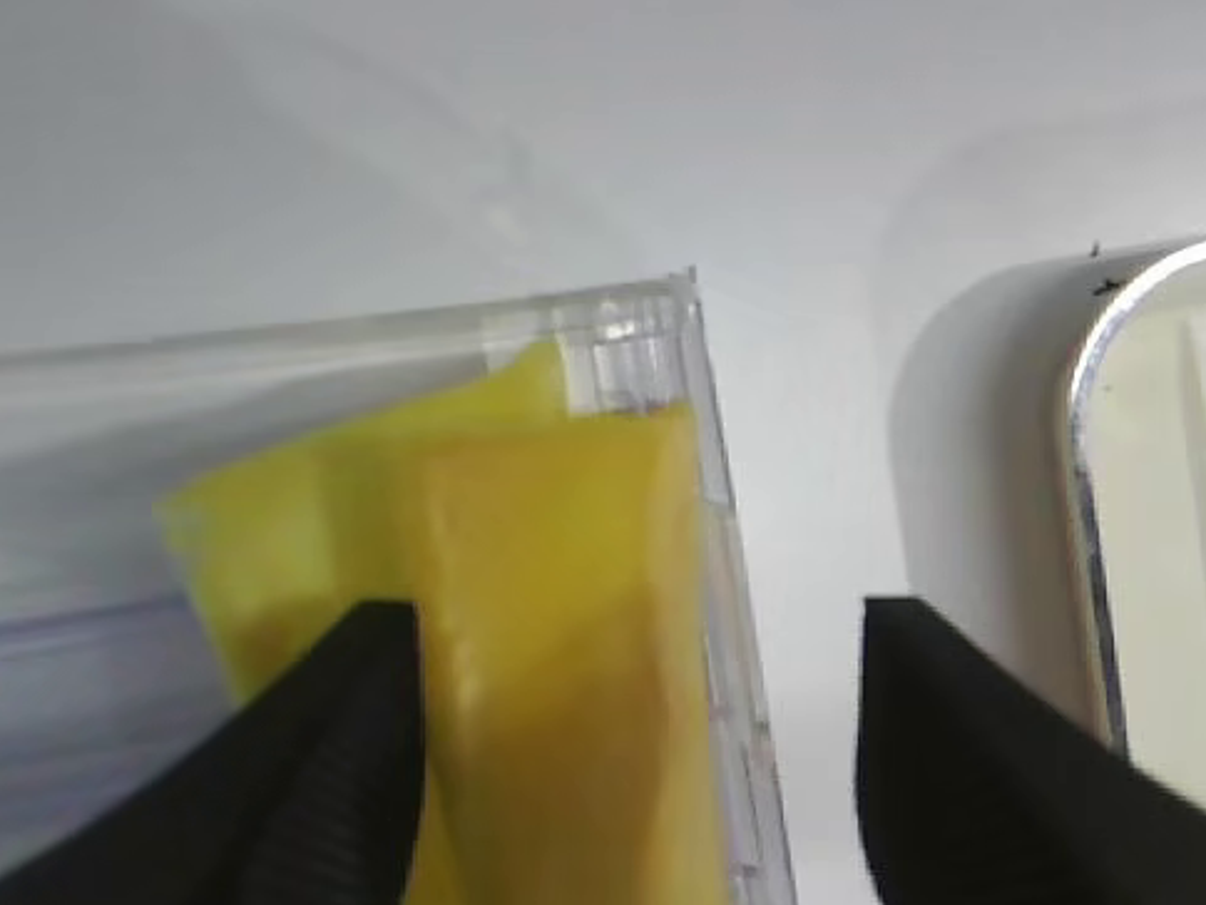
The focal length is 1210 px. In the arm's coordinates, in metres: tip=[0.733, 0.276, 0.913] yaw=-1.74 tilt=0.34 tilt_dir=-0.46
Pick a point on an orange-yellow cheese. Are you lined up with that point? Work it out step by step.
Orange-yellow cheese: at (558, 615)
Where the gripper would land: (635, 669)
Error right in the picture ≈ -0.008 m
Error up in the picture ≈ 0.006 m
Picture right, in the arm's axes = (cos(yaw), sin(yaw)) = (cos(-1.74), sin(-1.74)) = (-0.168, -0.986)
Picture up, in the arm's axes = (-sin(yaw), cos(yaw)) = (0.986, -0.168)
Move = error right * picture right + error up * picture up = -0.008 * (-0.168, -0.986) + 0.006 * (0.986, -0.168) = (0.007, 0.007) m
New position = tip + move = (0.733, 0.276) + (0.007, 0.007) = (0.740, 0.283) m
Length of the move = sqrt(0.007^2 + 0.007^2) = 0.010 m
Lined up (within 0.02 m)? 0.010 < 0.02, so yes
